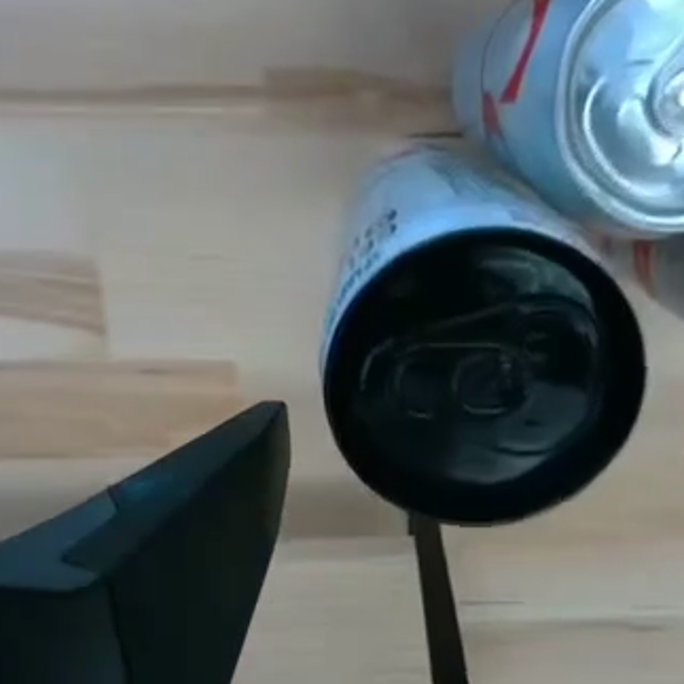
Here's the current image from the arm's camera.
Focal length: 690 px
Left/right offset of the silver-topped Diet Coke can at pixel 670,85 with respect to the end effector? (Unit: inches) 1.4 in right
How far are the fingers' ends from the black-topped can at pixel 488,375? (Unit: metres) ~0.009 m
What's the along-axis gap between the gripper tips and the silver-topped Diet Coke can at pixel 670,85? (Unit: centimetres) ~4.4 cm
